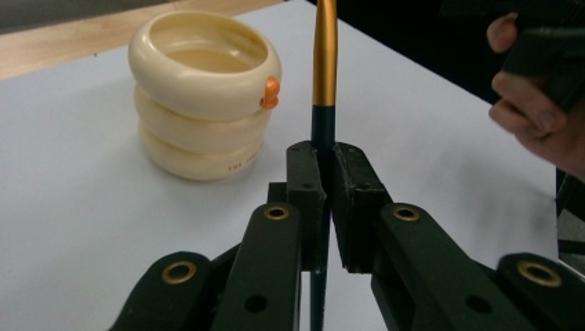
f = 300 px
### The pen located at (324, 62) — depth, in m? Reply in plain English.
The estimated depth of the pen located at (324, 62) from the camera is 0.083 m.

### What's the 3D distance the pen located at (324, 62) to the spot at (443, 186), in m? Reply in plain English.
The distance separating the pen located at (324, 62) and the spot at (443, 186) is roughly 0.294 m.

### Estimate depth: the spot at (65, 224). Measure in m. Reply in plain English.
The camera is separated from the spot at (65, 224) by 0.197 m.

### Depth of the spot at (93, 26) from the viewer, in m? Reply in plain English.
The photo places the spot at (93, 26) at a depth of 0.377 m.

